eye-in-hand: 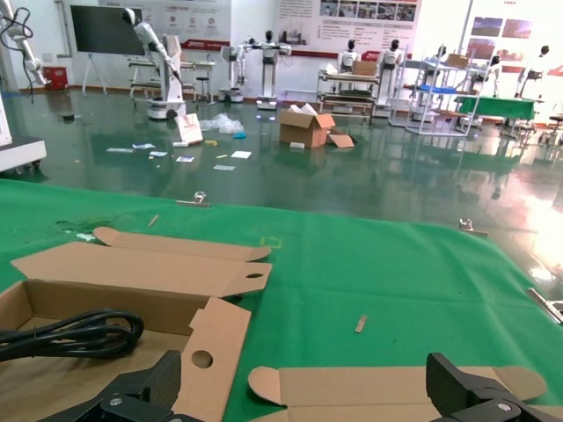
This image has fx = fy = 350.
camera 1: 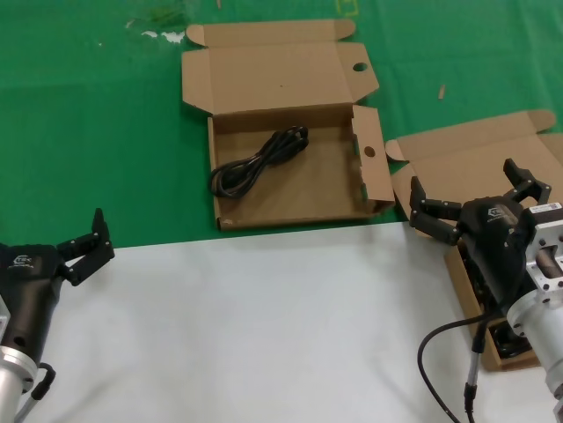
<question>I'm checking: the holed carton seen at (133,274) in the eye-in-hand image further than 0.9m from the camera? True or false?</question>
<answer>False.</answer>
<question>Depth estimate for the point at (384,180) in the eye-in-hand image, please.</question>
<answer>Around 3.21m.</answer>
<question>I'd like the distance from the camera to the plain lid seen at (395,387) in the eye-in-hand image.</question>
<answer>Around 0.35m.</answer>
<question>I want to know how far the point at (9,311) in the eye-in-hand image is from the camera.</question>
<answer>Around 0.38m.</answer>
